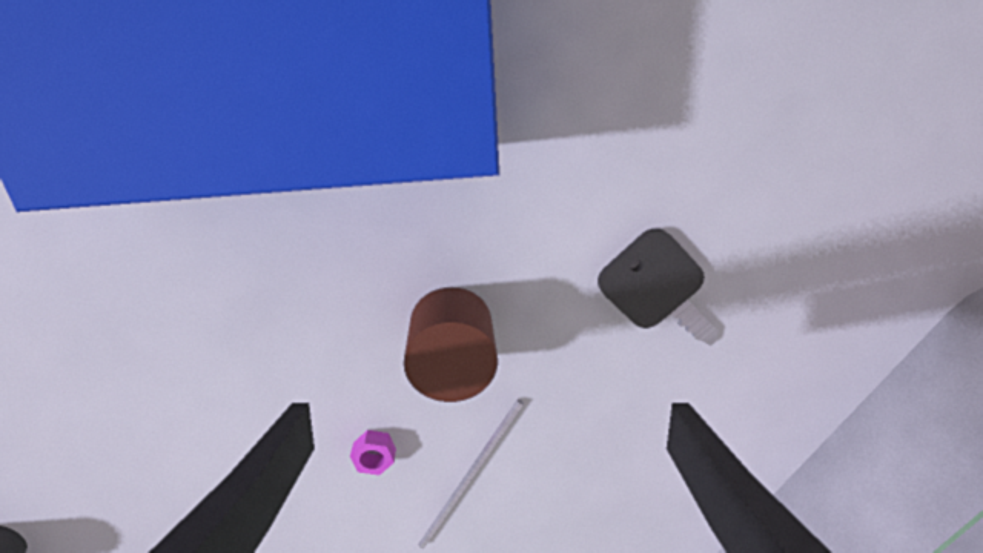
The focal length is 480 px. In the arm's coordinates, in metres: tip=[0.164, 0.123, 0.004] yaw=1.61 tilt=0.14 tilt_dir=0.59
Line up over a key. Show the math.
Key: at (656, 284)
Spot straight below the gripper: (485, 376)
Error right in the image ~ 0.054 m
Error up in the image ~ 0.018 m
Image right, in the arm's axes = (cos(yaw), sin(yaw)) = (cos(1.61), sin(1.61)) = (-0.039, 0.999)
Image up, in the arm's axes = (-sin(yaw), cos(yaw)) = (-0.999, -0.039)
Move = error right * image right + error up * image up = 0.054 * (-0.039, 0.999) + 0.018 * (-0.999, -0.039) = (-0.020, 0.053) m
Goal = tip + move = (0.164, 0.123) + (-0.020, 0.053) = (0.144, 0.176) m
Distance to move = sqrt((-0.020)**2 + 0.053**2) = 0.057 m
Lined up already (within 0.02 m)? 0.057 >= 0.02, so no
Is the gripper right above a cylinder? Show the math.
Cylinder: at (450, 346)
Spot straight below the gripper: (485, 376)
Error right in the image ~ -0.009 m
Error up in the image ~ 0.010 m
Image right, in the arm's axes = (cos(yaw), sin(yaw)) = (cos(1.61), sin(1.61)) = (-0.039, 0.999)
Image up, in the arm's axes = (-sin(yaw), cos(yaw)) = (-0.999, -0.039)
Move = error right * image right + error up * image up = -0.009 * (-0.039, 0.999) + 0.010 * (-0.999, -0.039) = (-0.010, -0.009) m
Goal = tip + move = (0.164, 0.123) + (-0.010, -0.009) = (0.154, 0.114) m
Distance to move = sqrt((-0.010)**2 + (-0.009)**2) = 0.013 m
Lined up (within 0.02 m)? 0.013 < 0.02, so yes
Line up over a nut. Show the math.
Nut: at (369, 458)
Spot straight below the gripper: (485, 376)
Error right in the image ~ -0.039 m
Error up in the image ~ -0.046 m
Image right, in the arm's axes = (cos(yaw), sin(yaw)) = (cos(1.61), sin(1.61)) = (-0.039, 0.999)
Image up, in the arm's axes = (-sin(yaw), cos(yaw)) = (-0.999, -0.039)
Move = error right * image right + error up * image up = -0.039 * (-0.039, 0.999) + (-0.046) * (-0.999, -0.039) = (0.047, -0.037) m
Goal = tip + move = (0.164, 0.123) + (0.047, -0.037) = (0.211, 0.086) m
Distance to move = sqrt(0.047**2 + (-0.037)**2) = 0.060 m
Lined up already (within 0.02 m)? 0.060 >= 0.02, so no
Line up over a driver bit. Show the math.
Driver bit: at (472, 472)
Spot straight below the gripper: (485, 376)
Error right in the image ~ -0.003 m
Error up in the image ~ -0.054 m
Image right, in the arm's axes = (cos(yaw), sin(yaw)) = (cos(1.61), sin(1.61)) = (-0.039, 0.999)
Image up, in the arm's axes = (-sin(yaw), cos(yaw)) = (-0.999, -0.039)
Move = error right * image right + error up * image up = -0.003 * (-0.039, 0.999) + (-0.054) * (-0.999, -0.039) = (0.054, -0.001) m
Goal = tip + move = (0.164, 0.123) + (0.054, -0.001) = (0.218, 0.122) m
Distance to move = sqrt(0.054**2 + (-0.001)**2) = 0.054 m
Lined up already (within 0.02 m)? 0.054 >= 0.02, so no
